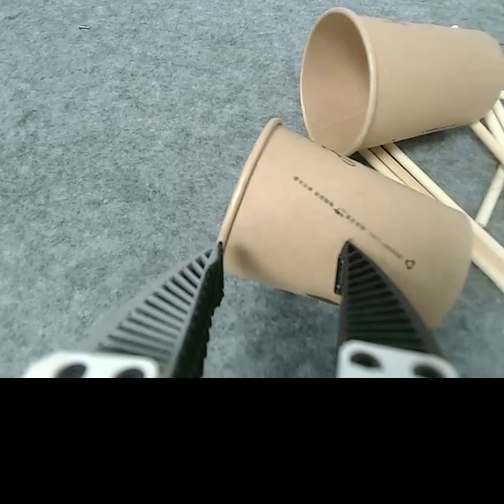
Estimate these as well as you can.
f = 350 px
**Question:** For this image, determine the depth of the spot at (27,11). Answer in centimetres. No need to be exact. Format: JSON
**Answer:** {"answer_cm": 29}

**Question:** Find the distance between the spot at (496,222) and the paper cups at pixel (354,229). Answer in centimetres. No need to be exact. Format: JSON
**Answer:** {"answer_cm": 11}

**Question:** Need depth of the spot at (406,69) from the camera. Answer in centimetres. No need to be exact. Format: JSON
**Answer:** {"answer_cm": 16}

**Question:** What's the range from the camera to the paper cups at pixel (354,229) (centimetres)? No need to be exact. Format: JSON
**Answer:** {"answer_cm": 12}

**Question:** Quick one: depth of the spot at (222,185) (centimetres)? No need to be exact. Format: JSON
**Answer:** {"answer_cm": 20}

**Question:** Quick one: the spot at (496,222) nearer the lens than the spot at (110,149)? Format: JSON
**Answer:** {"answer": true}

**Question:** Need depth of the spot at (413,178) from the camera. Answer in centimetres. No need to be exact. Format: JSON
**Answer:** {"answer_cm": 19}

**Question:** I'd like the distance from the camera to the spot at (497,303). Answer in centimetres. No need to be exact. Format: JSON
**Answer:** {"answer_cm": 16}

